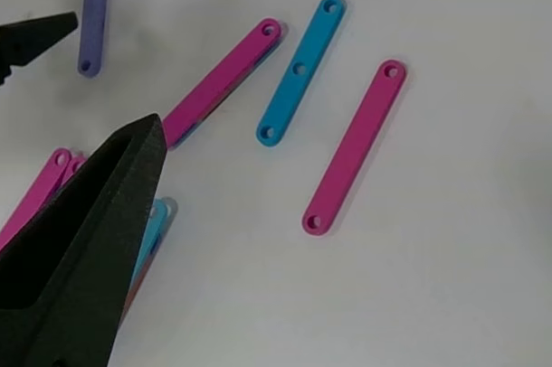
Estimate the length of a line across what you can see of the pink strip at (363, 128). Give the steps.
Actual size: about 13.1 cm
Edges: (310, 234), (398, 61)
Size in the image = sqrt((398 - 310)^2 + (234 - 61)^2) = 194 px
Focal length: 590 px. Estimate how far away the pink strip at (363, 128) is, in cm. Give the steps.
Distance = focal length * actual size / size in the image = 590 * 13.1 / 194 = 39.8 cm
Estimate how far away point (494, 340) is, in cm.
34.0
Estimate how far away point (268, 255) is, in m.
0.40
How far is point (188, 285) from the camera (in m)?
0.41
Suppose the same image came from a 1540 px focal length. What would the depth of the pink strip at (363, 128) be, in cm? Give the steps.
Distance = focal length * actual size / size in the image = 1540 * 13.1 / 194 = 104.0 cm
